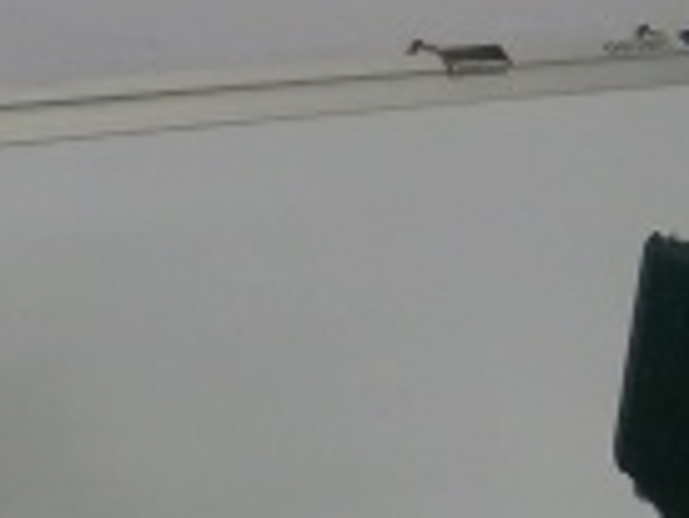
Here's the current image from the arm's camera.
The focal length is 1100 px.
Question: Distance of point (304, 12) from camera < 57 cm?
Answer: Yes

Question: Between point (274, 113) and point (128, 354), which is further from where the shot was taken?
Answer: point (274, 113)

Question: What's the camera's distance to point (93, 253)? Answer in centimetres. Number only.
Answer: 22.4

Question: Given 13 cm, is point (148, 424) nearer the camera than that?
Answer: No

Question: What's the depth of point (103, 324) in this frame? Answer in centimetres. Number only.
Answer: 21.3

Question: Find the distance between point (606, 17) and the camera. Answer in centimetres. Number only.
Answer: 34.6

